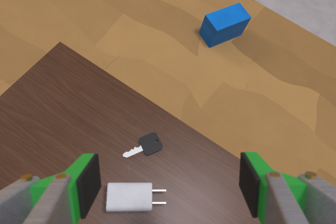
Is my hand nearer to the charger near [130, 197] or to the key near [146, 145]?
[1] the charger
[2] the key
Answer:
1
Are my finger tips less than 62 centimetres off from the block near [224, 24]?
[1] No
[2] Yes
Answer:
2
